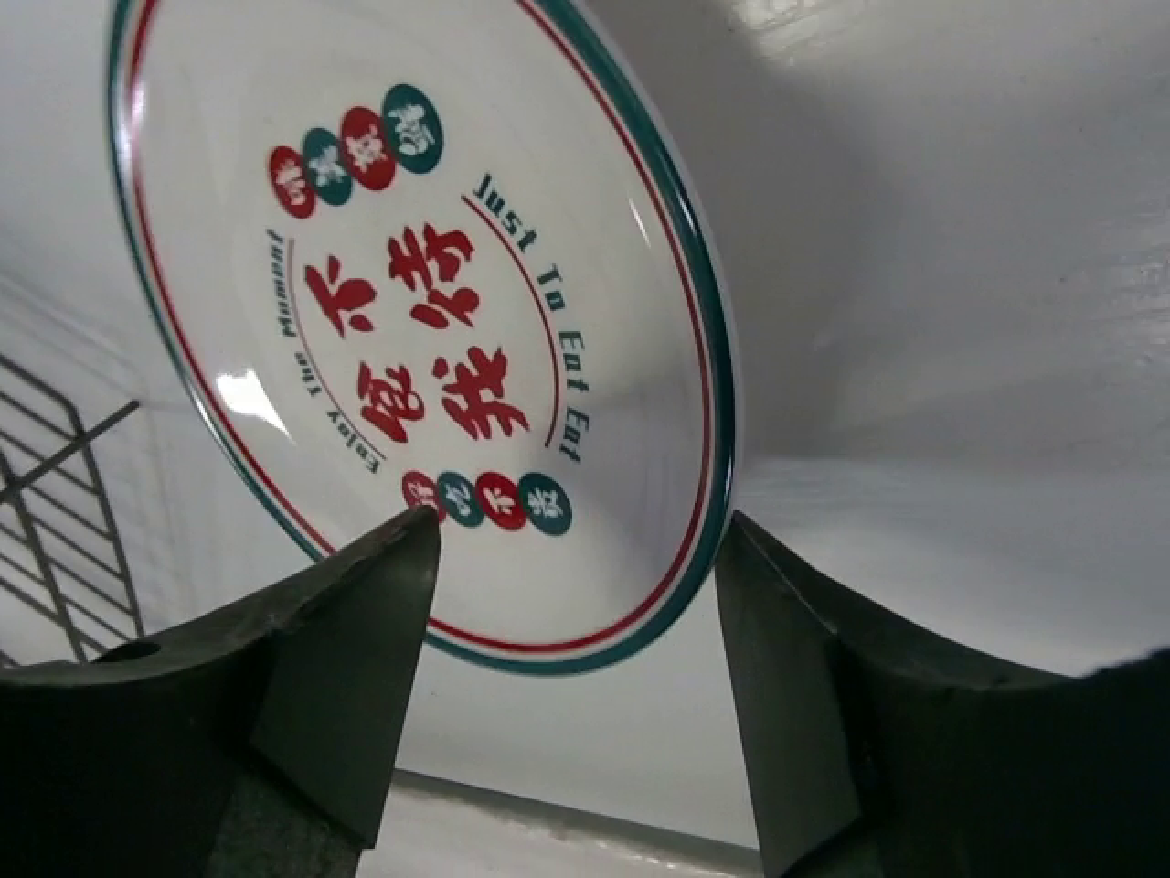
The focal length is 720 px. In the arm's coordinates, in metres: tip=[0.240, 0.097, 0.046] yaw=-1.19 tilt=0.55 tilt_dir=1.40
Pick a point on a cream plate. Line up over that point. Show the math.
Cream plate: at (425, 256)
Spot straight below the gripper: (622, 455)
Gap right in the image ≈ -0.042 m
Gap up in the image ≈ 0.045 m
Image right, in the arm's axes = (cos(yaw), sin(yaw)) = (cos(-1.19), sin(-1.19)) = (0.372, -0.928)
Image up, in the arm's axes = (-sin(yaw), cos(yaw)) = (0.928, 0.372)
Move = gap right × image right + gap up × image up = -0.042 × (0.372, -0.928) + 0.045 × (0.928, 0.372) = (0.026, 0.056) m
New position = tip + move = (0.240, 0.097) + (0.026, 0.056) = (0.266, 0.153) m
Length of the move = √(0.026² + 0.056²) = 0.062 m
Lined up before the move (within 0.02 m)? 0.062 ≥ 0.02, so no
